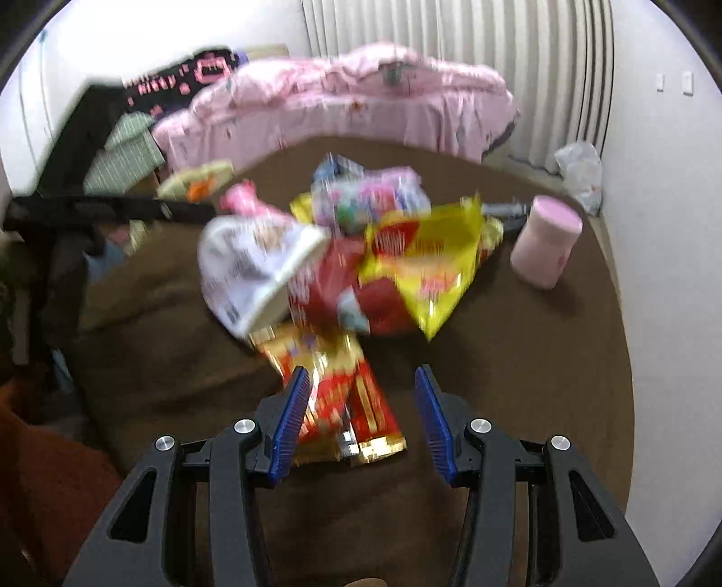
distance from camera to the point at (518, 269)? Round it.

9 in

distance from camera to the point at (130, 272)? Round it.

9 in

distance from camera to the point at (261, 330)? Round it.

7 in

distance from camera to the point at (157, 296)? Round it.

8 in

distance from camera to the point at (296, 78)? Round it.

25 in

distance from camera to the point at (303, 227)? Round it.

8 in

